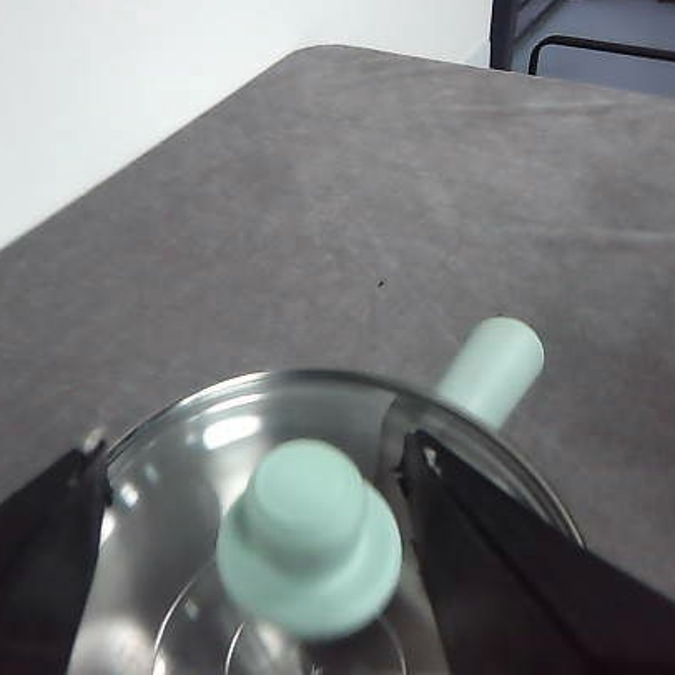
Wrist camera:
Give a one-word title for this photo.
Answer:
Cookware
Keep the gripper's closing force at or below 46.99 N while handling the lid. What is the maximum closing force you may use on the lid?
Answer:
46.99 N
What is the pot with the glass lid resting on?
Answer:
The grey table
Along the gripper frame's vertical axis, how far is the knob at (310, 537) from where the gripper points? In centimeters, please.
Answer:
5.6 down
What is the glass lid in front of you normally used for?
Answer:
It is used to cover a pot or pan while cooking.
